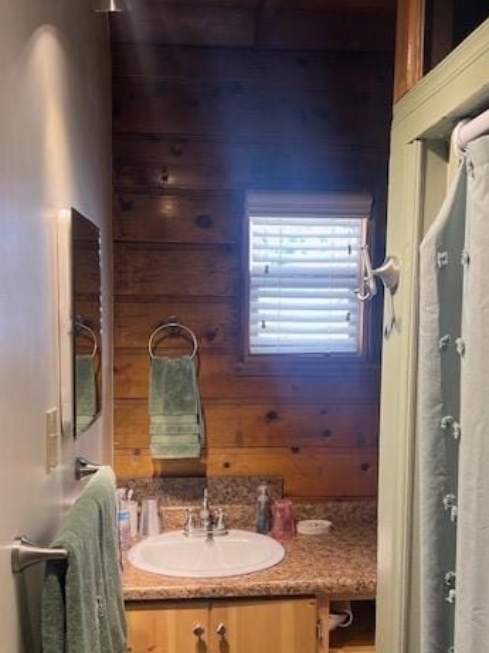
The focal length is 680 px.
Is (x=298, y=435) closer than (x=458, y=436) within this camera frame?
No

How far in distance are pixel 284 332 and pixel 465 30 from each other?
1365mm

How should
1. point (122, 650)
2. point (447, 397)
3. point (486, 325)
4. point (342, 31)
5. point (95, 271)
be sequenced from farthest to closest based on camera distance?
1. point (342, 31)
2. point (95, 271)
3. point (122, 650)
4. point (447, 397)
5. point (486, 325)

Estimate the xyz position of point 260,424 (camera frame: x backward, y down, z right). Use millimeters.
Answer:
(-2509, 363, 58)

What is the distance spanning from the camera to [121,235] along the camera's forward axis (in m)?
2.47

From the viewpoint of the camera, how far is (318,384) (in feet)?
8.30

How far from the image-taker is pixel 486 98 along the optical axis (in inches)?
42.9

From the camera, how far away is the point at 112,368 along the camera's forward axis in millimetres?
2455

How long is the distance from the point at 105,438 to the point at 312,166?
4.00 feet

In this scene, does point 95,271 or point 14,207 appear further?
point 95,271

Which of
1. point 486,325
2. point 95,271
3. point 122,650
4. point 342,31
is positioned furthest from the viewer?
point 342,31

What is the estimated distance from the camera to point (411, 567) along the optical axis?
1.34m

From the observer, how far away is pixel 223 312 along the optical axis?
98.7 inches

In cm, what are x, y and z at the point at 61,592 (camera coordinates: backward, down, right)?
(-115, 46, -31)

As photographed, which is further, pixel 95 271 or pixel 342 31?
pixel 342 31

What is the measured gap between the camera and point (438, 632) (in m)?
1.18

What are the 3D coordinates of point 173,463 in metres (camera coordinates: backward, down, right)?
(-2.48, 0.51, -0.26)

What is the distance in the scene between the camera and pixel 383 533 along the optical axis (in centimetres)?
149

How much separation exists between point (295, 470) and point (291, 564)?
46 centimetres

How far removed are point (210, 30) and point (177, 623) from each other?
6.41 ft

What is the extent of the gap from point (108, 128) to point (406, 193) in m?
1.36

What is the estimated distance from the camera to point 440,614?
1179 millimetres

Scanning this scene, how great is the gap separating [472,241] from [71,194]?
3.16ft
